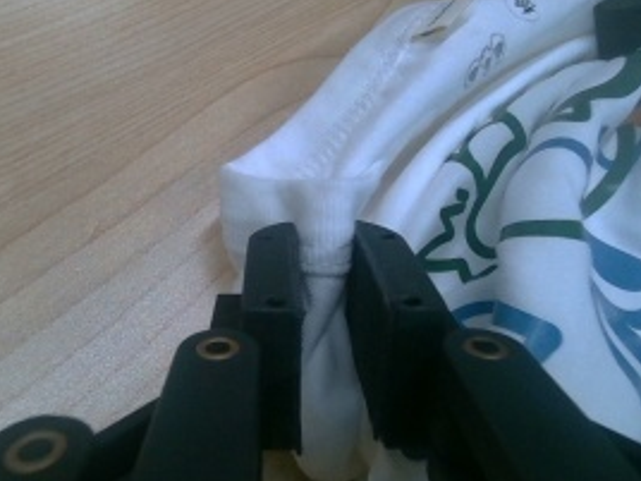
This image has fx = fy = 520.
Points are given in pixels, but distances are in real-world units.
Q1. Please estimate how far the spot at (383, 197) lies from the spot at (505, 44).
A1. 5.7 cm

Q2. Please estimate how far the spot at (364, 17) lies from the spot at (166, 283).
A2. 12.3 cm

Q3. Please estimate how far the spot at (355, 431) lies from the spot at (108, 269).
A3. 7.0 cm

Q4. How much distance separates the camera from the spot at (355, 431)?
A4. 9.1 cm

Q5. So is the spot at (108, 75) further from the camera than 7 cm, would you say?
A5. yes

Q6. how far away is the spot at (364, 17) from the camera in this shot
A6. 18.8 cm

